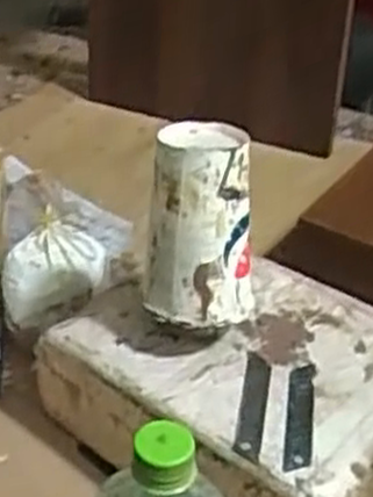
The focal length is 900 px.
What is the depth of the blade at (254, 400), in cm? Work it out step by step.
Edges: (260, 355), (244, 458)
Physical size ≈ 7.0 cm
Size in pixels = √((260 − 244)² + (458 − 355)²) = 104 px
Depth = focal length × physical size / size in pixels = 900 × 7.0 / 104 = 60.6 cm
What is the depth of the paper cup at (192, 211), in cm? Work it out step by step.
Edges: (199, 120), (199, 328)
Physical size ≈ 14.4 cm
Size in pixels = 328 − 120 = 208 px
Depth = focal length × physical size / size in pixels = 900 × 14.4 / 208 = 62.3 cm
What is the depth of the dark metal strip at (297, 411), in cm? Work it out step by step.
Edges: (303, 366), (297, 469)
Physical size ≈ 6.8 cm
Size in pixels = √((303 − 297)² + (469 − 366)²) = 103 px
Depth = focal length × physical size / size in pixels = 900 × 6.8 / 103 = 59.4 cm
